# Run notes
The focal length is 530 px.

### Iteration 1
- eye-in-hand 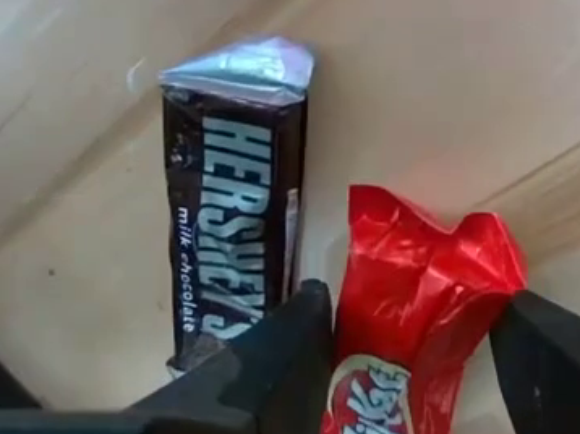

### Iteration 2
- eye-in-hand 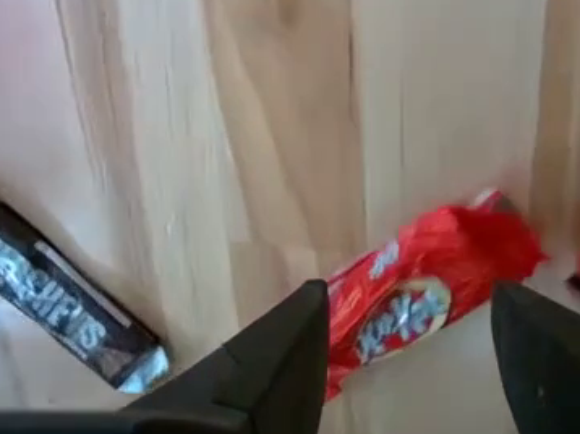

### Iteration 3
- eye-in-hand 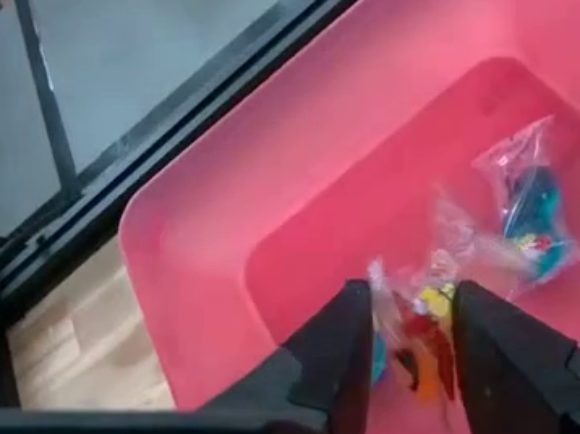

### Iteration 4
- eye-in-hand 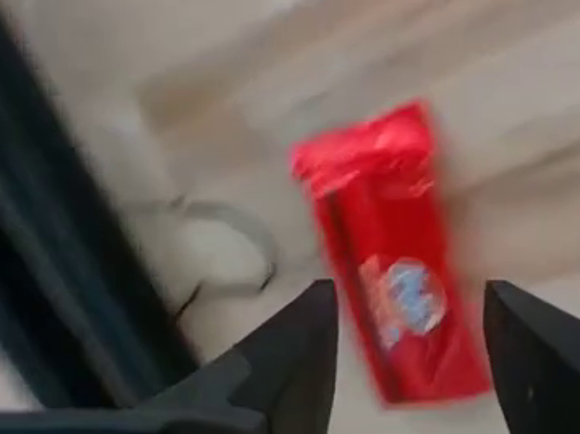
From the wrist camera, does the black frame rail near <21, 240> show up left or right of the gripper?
Left

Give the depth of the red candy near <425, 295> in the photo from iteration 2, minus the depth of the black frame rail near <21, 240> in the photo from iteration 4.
-3.9cm

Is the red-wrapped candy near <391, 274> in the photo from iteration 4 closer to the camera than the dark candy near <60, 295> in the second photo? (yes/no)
Yes

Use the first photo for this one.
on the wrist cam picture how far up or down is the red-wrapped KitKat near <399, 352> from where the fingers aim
0.1cm down

